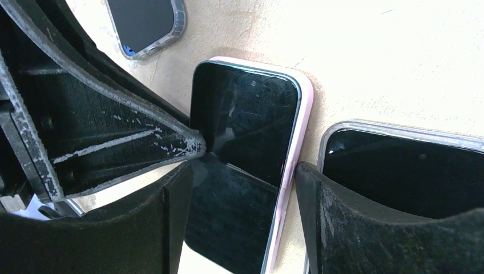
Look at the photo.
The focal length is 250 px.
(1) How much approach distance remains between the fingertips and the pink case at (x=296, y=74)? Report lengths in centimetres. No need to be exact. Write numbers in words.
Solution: three centimetres
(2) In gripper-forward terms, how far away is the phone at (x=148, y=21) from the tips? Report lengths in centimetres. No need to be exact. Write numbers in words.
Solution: ten centimetres
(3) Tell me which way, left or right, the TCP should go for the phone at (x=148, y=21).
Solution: left
